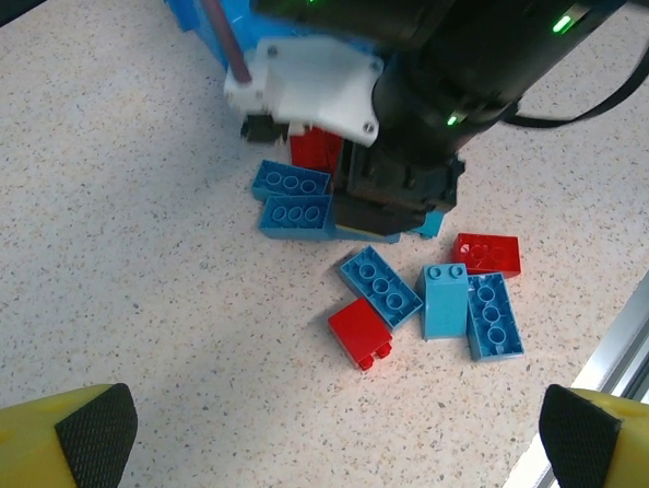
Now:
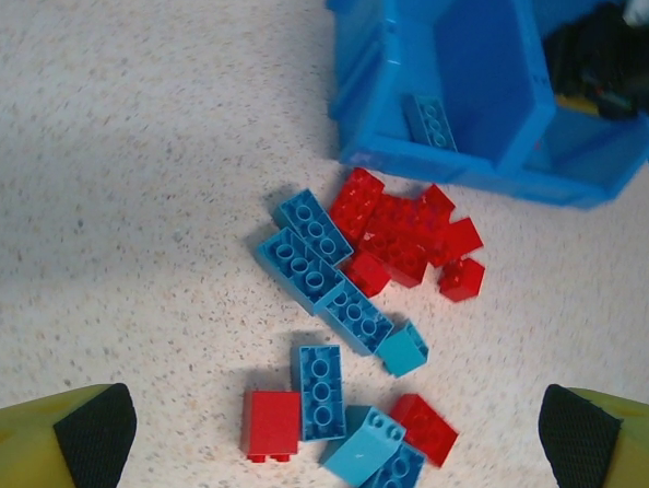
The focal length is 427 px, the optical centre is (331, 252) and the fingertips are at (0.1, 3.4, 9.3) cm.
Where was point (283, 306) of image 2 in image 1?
[312, 253]
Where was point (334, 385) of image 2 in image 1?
[389, 275]
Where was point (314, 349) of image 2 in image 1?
[352, 261]
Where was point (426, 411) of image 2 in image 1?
[477, 241]
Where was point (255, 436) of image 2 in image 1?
[350, 347]
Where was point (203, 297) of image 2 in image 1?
[251, 289]
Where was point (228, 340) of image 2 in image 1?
[291, 304]
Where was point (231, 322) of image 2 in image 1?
[283, 291]
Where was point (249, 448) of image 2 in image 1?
[353, 358]
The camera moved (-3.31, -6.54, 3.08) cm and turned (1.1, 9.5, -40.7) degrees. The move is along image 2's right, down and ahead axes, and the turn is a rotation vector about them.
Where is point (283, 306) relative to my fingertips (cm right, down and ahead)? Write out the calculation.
In image 1: (312, 253)
Lens distortion: small
Corrected for the turn = (312, 253) rotated by (-1.1, -9.5, 40.7) degrees = (247, 223)
Disparity in y = 223 − 306 = -83 px
Pixels from centre = 223 − 252 = -29 px
Depth = (focal length × move down − pixels from centre × move ahead) / disparity = (427 × (-6.54) − (-29) × 3.08) / (-83) = (-2792.58 − (-89.32)) / (-83) = -2703.26 / (-83) = 32.6 cm
Right of the camera = (x − centre x) × depth / focal length = (283 − 331) × 32.6 / 427 = -3.7 cm
Down from the camera = (y − centre y) × depth / focal length = (306 − 252) × 32.6 / 427 = 4.1 cm
Offset = (right, down, depth) − fingertips = (-3.7, 4.1, 32.6) − (0.1, 3.4, 9.3) = (-3.8, 0.7, 23.3) cm
Would the fingertips close on that exact spot? no
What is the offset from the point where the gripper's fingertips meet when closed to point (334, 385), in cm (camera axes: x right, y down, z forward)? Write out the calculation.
In image 1: (389, 275)
Lens distortion: small
Corrected for the turn = (389, 275) rotated by (-1.1, -9.5, 40.7) degrees = (292, 291)
Disparity in y = 291 − 385 = -94 px
Pixels from centre = 291 − 252 = 39 px
Depth = (focal length × move down − pixels from centre × move ahead) / disparity = (427 × (-6.54) − 39 × 3.08) / (-94) = (-2792.58 − 120.12) / (-94) = -2912.7 / (-94) = 31.0 cm
Right of the camera = (x − centre x) × depth / focal length = (334 − 331) × 31.0 / 427 = 0.2 cm
Down from the camera = (y − centre y) × depth / focal length = (385 − 252) × 31.0 / 427 = 9.7 cm
Offset = (right, down, depth) − fingertips = (0.2, 9.7, 31.0) − (0.1, 3.4, 9.3) = (0.1, 6.3, 21.7) cm
Would the fingertips close on that exact spot? no
